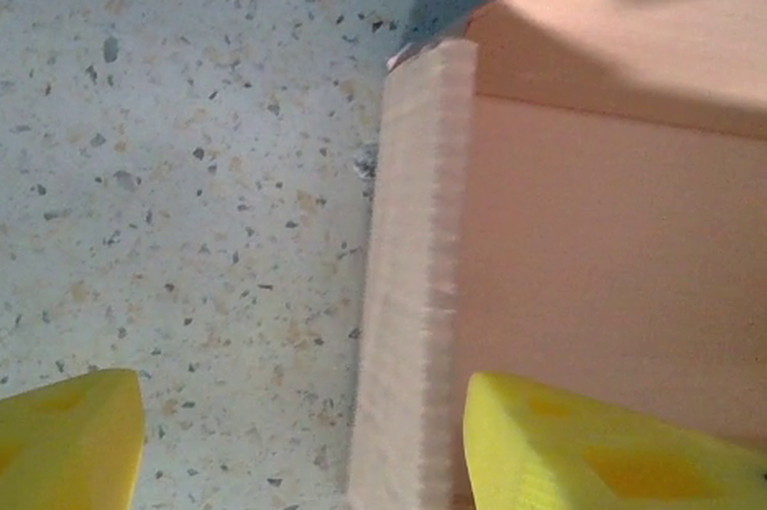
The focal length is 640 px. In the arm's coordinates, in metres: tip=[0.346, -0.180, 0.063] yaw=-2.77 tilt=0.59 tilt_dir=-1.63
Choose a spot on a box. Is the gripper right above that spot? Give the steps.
Box: pixel (598, 202)
Spot straight below the gripper: (241, 336)
Offset right in the image: about 0.092 m
Offset up in the image: about 0.031 m
Image right, in the arm's axes = (cos(yaw), sin(yaw)) = (cos(-2.77), sin(-2.77)) = (-0.932, -0.363)
Image up, in the arm's axes = (-sin(yaw), cos(yaw)) = (0.363, -0.932)
Move = offset right * image right + offset up * image up = 0.092 * (-0.932, -0.363) + 0.031 * (0.363, -0.932) = (-0.074, -0.062) m
Target = tip + move = (0.346, -0.180) + (-0.074, -0.062) = (0.272, -0.242) m
Distance to move = sqrt((-0.074)^2 + (-0.062)^2) = 0.097 m
Lined up (within 0.02 m)? 0.097 >= 0.02, so no
